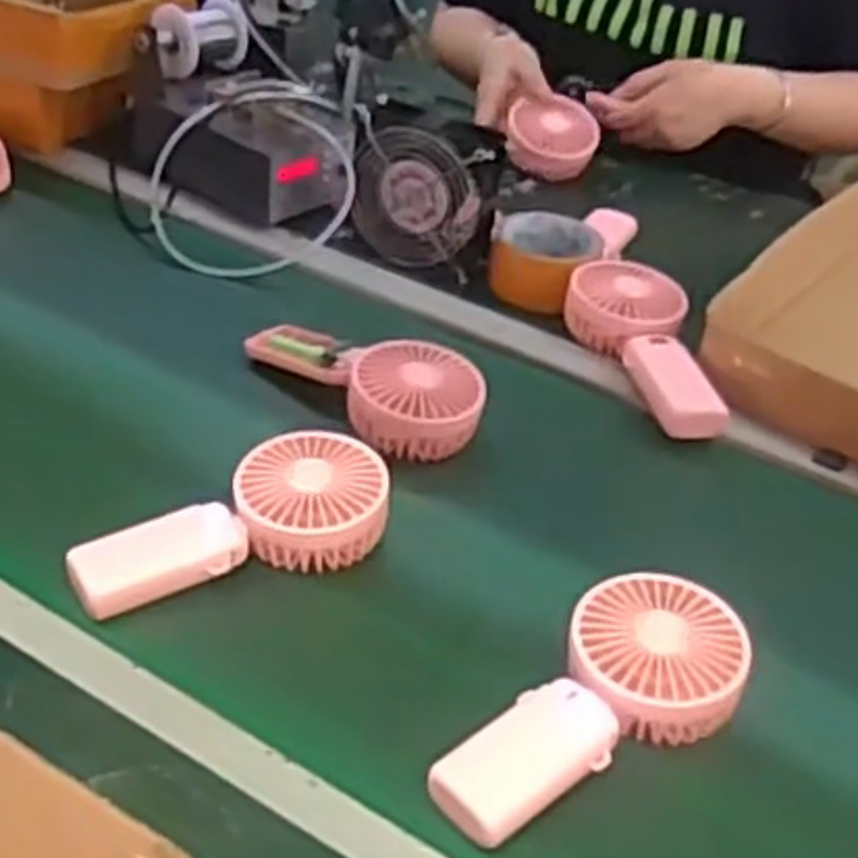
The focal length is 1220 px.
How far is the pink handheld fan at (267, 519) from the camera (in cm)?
69.5
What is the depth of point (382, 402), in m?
0.814
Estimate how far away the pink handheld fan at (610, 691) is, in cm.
59.8
